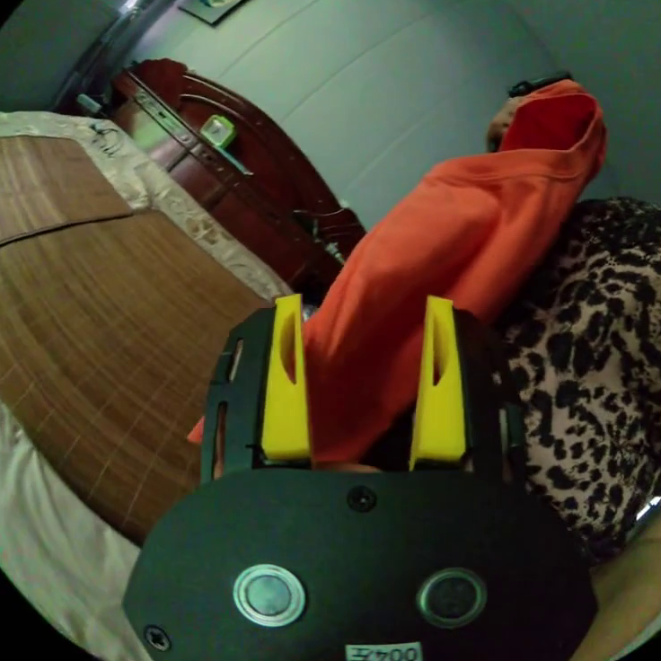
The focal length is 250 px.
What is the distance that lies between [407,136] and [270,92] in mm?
1180

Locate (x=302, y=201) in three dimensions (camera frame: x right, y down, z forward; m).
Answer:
(-0.236, -0.973, 1.770)

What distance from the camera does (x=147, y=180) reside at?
1.274 meters

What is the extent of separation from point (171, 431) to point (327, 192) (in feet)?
5.903

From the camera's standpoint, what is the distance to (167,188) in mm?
1371

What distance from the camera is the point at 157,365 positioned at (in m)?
0.780

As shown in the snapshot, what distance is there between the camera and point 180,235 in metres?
1.340

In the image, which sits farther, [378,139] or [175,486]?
[378,139]

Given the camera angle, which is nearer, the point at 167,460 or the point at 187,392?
the point at 167,460

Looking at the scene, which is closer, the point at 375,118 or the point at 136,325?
the point at 136,325

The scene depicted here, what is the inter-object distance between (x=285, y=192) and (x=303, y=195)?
142 mm

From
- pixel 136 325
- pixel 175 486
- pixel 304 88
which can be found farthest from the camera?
pixel 304 88

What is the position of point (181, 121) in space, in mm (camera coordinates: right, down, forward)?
(-1213, -1532, 1336)

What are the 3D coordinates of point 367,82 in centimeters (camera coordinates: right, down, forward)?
(23.4, -194.4, 136.3)

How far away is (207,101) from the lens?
1388mm

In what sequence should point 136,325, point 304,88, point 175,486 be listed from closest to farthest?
point 175,486 < point 136,325 < point 304,88

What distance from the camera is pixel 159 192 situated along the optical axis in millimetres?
1321

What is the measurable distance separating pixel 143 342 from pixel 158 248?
625mm

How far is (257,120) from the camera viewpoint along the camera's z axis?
1.494m

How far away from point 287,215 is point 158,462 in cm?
168.0

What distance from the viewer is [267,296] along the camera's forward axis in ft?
5.345

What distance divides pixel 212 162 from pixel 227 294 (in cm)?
104.8

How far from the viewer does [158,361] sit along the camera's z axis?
790 mm
